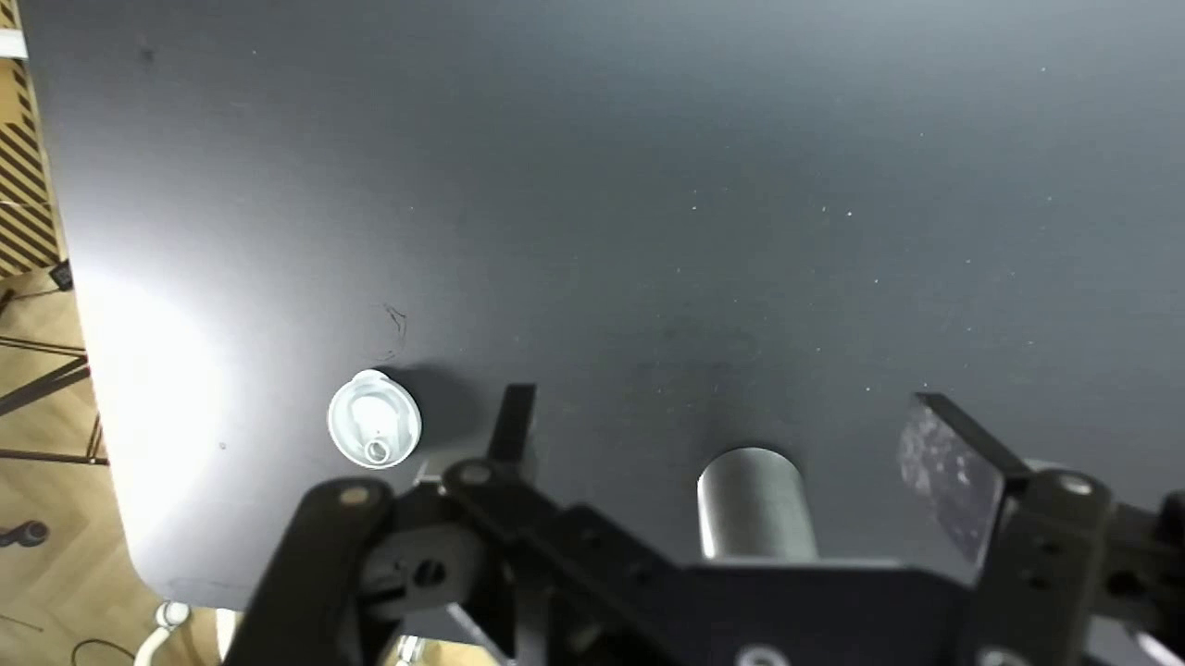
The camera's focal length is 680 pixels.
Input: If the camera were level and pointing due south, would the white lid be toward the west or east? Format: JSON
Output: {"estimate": "east"}
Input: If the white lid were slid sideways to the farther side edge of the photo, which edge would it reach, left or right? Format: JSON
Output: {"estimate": "right"}
